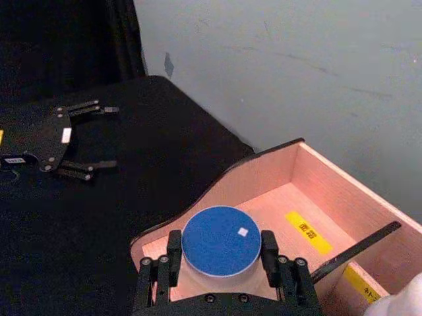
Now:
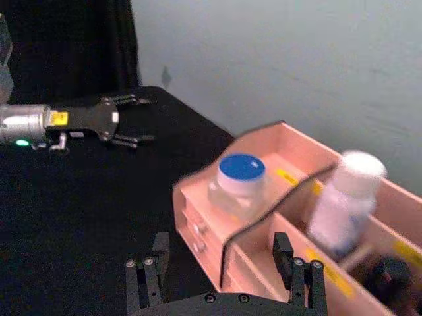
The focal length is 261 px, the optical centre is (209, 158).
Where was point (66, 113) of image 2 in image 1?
[1, 132]
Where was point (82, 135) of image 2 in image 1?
[22, 161]
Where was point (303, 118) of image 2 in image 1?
[334, 128]
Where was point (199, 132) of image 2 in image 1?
[201, 136]
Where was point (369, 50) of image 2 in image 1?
out of view
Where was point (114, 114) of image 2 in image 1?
[65, 131]
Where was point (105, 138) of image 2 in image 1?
[48, 167]
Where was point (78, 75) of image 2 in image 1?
[74, 66]
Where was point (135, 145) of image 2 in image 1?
[89, 176]
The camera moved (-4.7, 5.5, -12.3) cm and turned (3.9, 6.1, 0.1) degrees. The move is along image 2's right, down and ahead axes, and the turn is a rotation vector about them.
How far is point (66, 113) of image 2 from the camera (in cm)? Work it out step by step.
Match in image 1: (1, 132)
Lens distortion: small
Without the rotation = (1, 132) rotated by (-3.9, -6.1, -0.1) degrees = (-48, 149)
Parallax in x = -48 − 66 = -114 px
Pixels from centre = -48 − 209 = -257 px
Depth = (focal length × move right − pixels from centre × move ahead) ÷ parallax = (261 × (-4.7) − (-257) × (-12.3)) ÷ (-114) = (-1226.7 − 3161.1) ÷ (-114) = -4387.8 ÷ (-114) = 38.5 cm
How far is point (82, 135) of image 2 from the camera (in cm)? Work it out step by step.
Match in image 1: (22, 161)
Lens distortion: small
Without the rotation = (22, 161) rotated by (-3.9, -6.1, -0.1) degrees = (-24, 180)
Parallax in x = -24 − 82 = -106 px
Pixels from centre = -24 − 209 = -233 px
Depth = (focal length × move right − pixels from centre × move ahead) ÷ parallax = (261 × (-4.7) − (-233) × (-12.3)) ÷ (-106) = (-1226.7 − 2865.9) ÷ (-106) = -4092.6 ÷ (-106) = 38.6 cm
